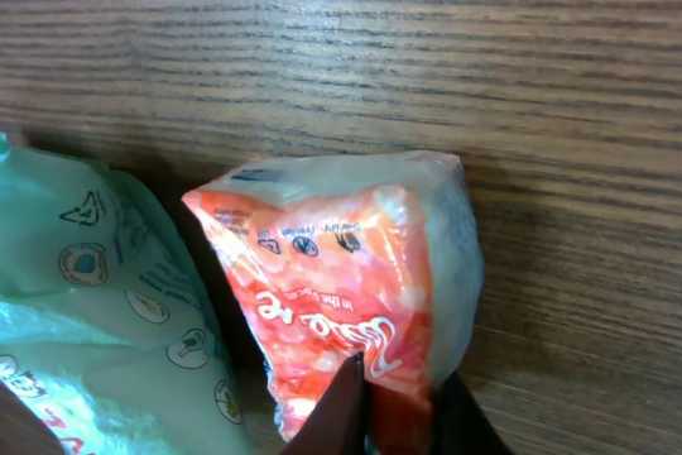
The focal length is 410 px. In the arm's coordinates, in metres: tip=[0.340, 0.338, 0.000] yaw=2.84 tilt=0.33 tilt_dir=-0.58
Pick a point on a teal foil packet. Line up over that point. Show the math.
Teal foil packet: at (114, 358)
Going straight down, the gripper lands at: (399, 376)
Gap right in the picture ≈ -0.057 m
Gap up in the picture ≈ 0.008 m
Picture right, in the arm's axes = (cos(yaw), sin(yaw)) = (cos(2.84), sin(2.84)) = (-0.955, 0.297)
Picture up, in the arm's axes = (-sin(yaw), cos(yaw)) = (-0.297, -0.955)
Move = gap right · picture right + gap up · picture up = -0.057 · (-0.955, 0.297) + 0.008 · (-0.297, -0.955) = (0.052, -0.025) m
Goal = tip + move = (0.340, 0.338) + (0.052, -0.025) = (0.392, 0.313) m
Distance to move = √(0.052² + (-0.025)²) = 0.058 m
Lined up before the move (within 0.02 m)? 0.058 ≥ 0.02, so no
